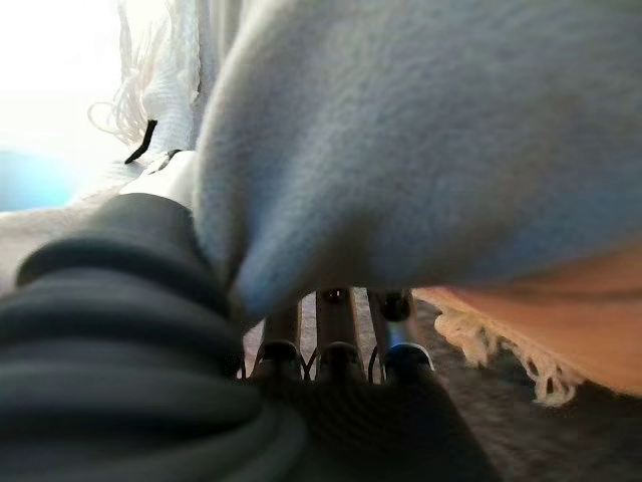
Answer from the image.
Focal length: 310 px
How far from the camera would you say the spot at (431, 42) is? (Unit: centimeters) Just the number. 5.0
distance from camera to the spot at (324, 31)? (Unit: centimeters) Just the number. 5.3
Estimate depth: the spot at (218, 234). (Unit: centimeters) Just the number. 6.5
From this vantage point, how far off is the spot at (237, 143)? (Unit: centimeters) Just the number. 6.0
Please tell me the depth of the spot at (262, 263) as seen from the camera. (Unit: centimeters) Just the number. 6.6
